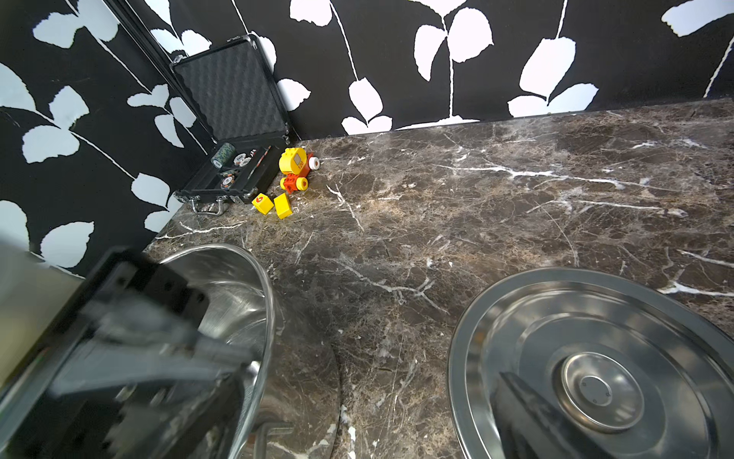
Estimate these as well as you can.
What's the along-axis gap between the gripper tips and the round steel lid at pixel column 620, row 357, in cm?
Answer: The round steel lid at pixel column 620, row 357: 10.8 centimetres.
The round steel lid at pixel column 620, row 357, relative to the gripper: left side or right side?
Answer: The answer is right.
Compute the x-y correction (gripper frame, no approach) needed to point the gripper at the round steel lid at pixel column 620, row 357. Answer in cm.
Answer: It's 24.1 centimetres to the right and 11.5 centimetres down in the gripper's frame.
